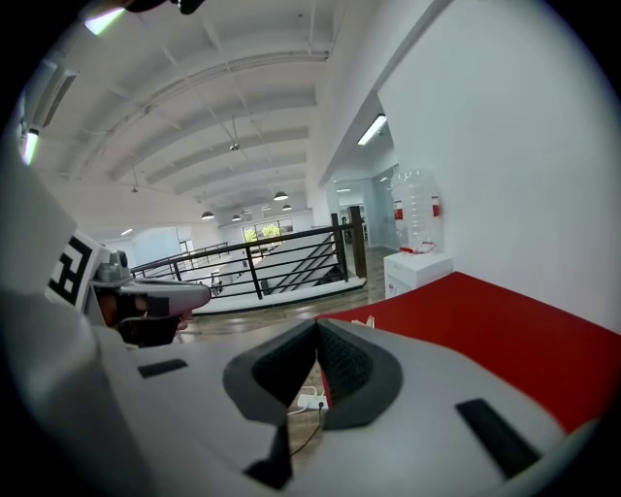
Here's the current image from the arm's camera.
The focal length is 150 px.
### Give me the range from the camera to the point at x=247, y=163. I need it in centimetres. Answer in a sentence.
In camera coordinates, the point at x=247, y=163 has a depth of 451.1 centimetres.

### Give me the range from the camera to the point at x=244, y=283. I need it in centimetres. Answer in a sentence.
In camera coordinates, the point at x=244, y=283 has a depth of 241.8 centimetres.

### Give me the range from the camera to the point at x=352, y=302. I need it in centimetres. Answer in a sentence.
In camera coordinates, the point at x=352, y=302 has a depth of 192.6 centimetres.

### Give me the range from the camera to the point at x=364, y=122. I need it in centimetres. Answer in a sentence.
In camera coordinates, the point at x=364, y=122 has a depth of 133.2 centimetres.

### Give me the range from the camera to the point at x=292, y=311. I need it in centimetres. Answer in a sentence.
In camera coordinates, the point at x=292, y=311 has a depth of 195.1 centimetres.

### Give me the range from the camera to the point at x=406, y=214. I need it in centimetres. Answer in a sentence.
In camera coordinates, the point at x=406, y=214 has a depth of 67.8 centimetres.

